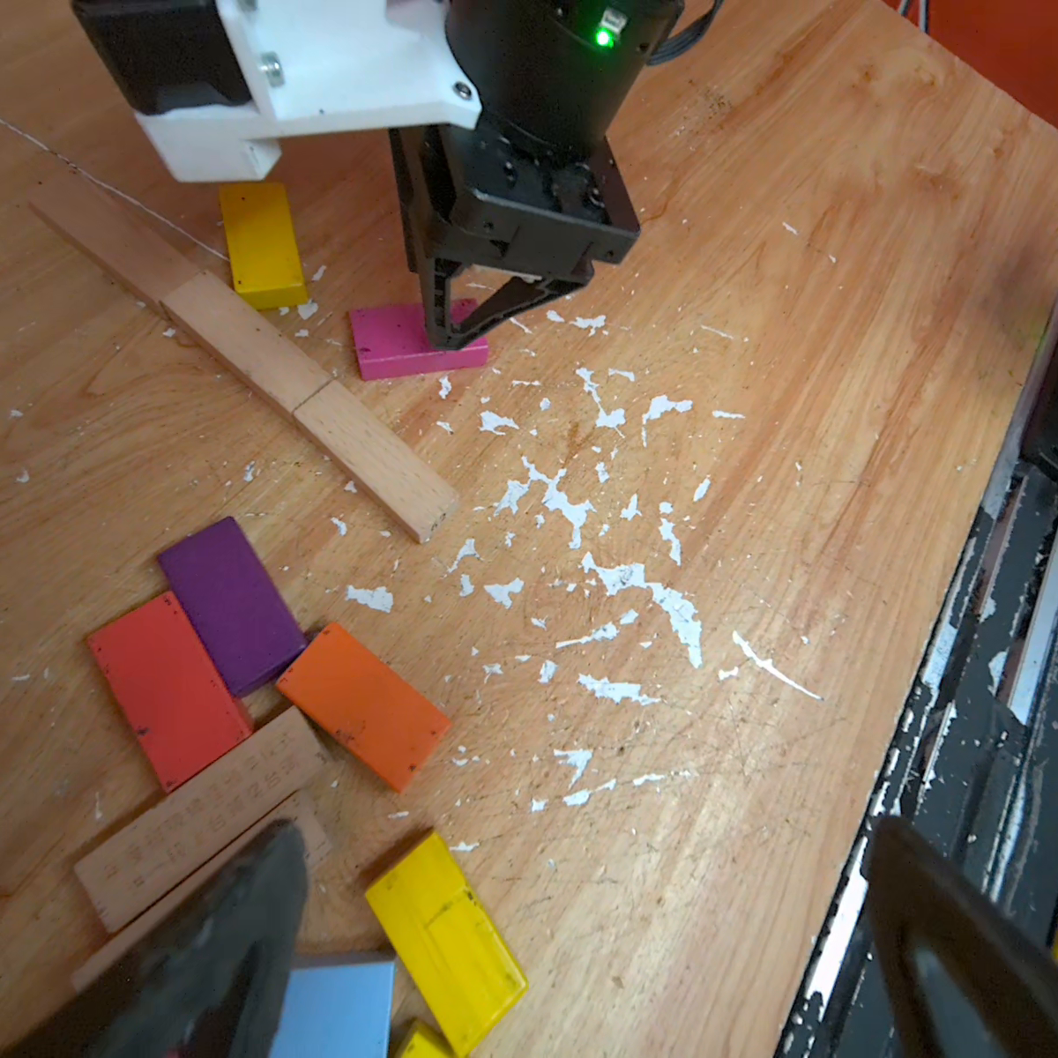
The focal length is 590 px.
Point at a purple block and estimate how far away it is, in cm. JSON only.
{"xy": [215, 570], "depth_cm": 22.9}
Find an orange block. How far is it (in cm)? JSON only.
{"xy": [339, 685], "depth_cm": 22.5}
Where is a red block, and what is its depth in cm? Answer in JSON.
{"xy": [185, 718], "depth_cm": 21.1}
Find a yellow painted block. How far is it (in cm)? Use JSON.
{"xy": [467, 975], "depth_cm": 20.2}
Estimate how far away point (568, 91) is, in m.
0.178
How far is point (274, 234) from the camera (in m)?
0.285
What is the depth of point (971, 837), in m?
0.278
